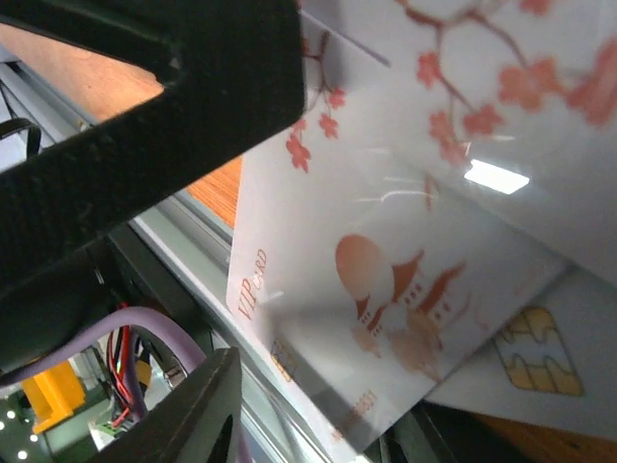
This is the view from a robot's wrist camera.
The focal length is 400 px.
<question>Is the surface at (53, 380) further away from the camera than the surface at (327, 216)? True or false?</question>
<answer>True.</answer>
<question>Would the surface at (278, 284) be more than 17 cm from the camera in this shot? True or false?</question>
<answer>False.</answer>
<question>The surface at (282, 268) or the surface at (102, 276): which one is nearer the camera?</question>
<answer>surface at (282, 268)</answer>
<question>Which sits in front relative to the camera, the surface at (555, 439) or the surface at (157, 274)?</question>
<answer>surface at (555, 439)</answer>
